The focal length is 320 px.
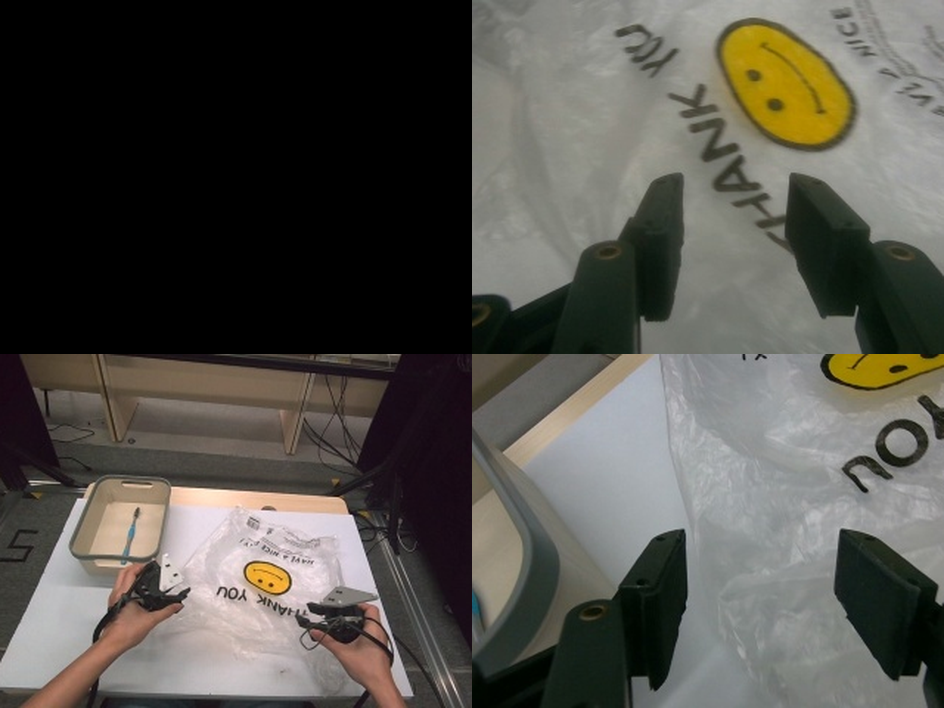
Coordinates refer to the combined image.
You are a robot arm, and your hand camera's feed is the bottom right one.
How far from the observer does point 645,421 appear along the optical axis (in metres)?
0.301

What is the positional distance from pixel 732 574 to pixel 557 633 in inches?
3.82

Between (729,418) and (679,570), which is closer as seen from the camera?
(679,570)

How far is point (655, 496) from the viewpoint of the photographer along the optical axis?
24.8 cm

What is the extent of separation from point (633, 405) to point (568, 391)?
73.21 inches

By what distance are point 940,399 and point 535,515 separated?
9.96 inches

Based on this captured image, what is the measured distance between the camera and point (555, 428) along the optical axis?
388mm

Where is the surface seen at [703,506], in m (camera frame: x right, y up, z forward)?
(-0.003, 0.017, 0.227)

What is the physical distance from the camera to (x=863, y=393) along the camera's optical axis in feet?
0.722

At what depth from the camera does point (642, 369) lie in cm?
35.2

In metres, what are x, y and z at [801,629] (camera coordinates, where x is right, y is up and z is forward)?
(0.049, -0.051, 0.163)

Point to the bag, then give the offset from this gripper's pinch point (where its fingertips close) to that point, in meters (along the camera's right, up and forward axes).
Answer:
[866, 465], offset (0.080, 0.049, 0.081)

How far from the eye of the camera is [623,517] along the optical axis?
249 millimetres

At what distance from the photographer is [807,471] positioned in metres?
0.207

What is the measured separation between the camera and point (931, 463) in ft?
0.584

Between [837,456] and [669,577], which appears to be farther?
[837,456]

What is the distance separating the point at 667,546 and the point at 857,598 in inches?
2.24

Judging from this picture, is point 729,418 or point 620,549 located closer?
point 620,549
